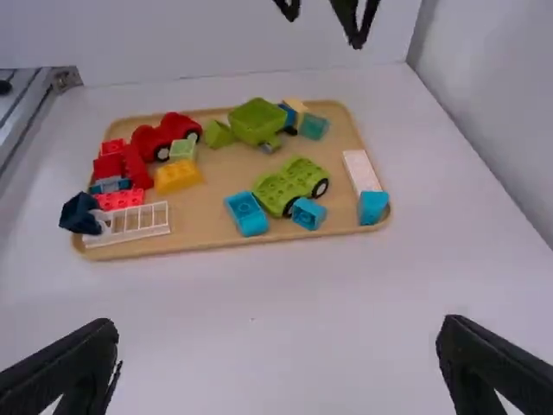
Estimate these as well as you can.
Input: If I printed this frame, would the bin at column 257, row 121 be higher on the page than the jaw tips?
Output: Yes.
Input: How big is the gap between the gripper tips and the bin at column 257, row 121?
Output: Approx. 41.2 centimetres.
